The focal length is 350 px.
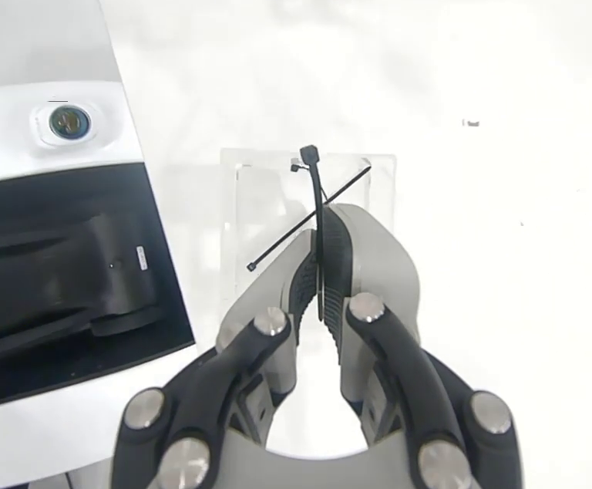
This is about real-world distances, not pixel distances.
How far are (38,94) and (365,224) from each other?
1.924ft

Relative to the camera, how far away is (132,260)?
0.617 meters

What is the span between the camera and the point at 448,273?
0.226 meters

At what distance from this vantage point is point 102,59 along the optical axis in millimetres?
828

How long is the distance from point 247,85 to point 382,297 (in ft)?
0.557

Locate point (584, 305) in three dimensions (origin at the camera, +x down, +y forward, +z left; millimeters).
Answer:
(42, 231, -205)

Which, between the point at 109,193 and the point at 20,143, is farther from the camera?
the point at 109,193

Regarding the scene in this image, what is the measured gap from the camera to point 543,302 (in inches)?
9.06

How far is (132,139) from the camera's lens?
511 mm

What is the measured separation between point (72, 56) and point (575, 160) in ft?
3.336

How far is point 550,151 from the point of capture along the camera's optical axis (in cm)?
22.0

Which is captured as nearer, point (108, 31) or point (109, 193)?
point (108, 31)

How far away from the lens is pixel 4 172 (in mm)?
493

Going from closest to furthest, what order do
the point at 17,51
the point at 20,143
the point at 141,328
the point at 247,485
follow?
the point at 247,485 < the point at 20,143 < the point at 141,328 < the point at 17,51

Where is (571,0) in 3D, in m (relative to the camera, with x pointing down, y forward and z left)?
(-0.166, 0.210, -0.187)

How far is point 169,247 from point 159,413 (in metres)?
0.155

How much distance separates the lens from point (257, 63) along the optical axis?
208 millimetres
